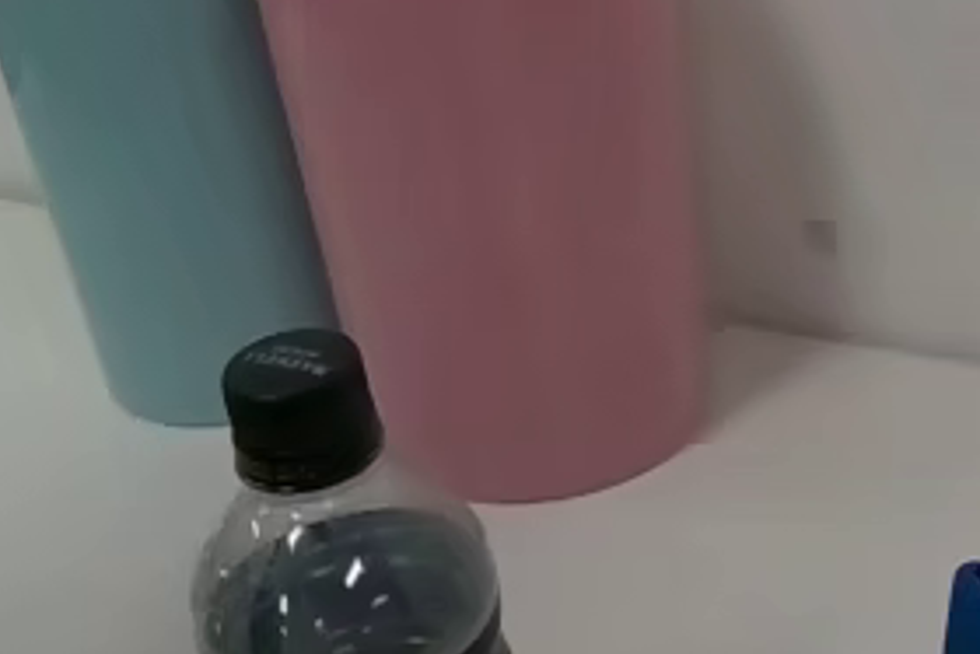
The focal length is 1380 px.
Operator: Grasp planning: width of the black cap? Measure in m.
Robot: 0.030 m.
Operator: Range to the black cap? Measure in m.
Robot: 0.278 m.
